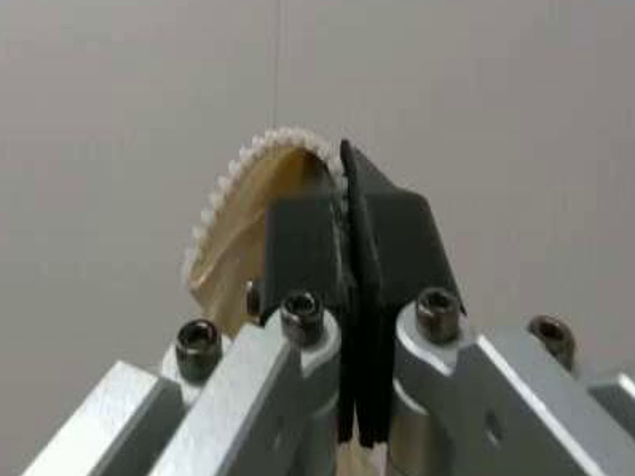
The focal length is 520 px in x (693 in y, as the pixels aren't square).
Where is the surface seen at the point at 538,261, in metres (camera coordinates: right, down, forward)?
(0.196, 0.015, 0.476)

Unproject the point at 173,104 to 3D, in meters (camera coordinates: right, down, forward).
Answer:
(-0.175, -0.120, 0.609)

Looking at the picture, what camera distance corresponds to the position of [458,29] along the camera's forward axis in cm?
51.2

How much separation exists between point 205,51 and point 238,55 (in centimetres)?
4.5

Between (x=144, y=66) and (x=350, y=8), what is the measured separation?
10.33 inches

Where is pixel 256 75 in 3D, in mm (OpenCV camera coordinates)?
(-70, -138, 578)

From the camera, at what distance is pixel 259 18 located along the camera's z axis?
1.904 feet

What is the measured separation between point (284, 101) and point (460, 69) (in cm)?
18.7

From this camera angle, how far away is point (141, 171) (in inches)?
24.27

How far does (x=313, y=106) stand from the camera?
0.560 metres

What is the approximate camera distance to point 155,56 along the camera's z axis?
0.619 m

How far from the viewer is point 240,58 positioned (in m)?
0.584

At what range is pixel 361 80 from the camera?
544 millimetres

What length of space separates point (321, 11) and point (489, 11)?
174 millimetres

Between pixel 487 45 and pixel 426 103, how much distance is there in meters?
0.069

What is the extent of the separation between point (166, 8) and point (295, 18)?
171 millimetres

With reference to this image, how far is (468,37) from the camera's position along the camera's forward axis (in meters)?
0.508

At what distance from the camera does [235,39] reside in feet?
1.925
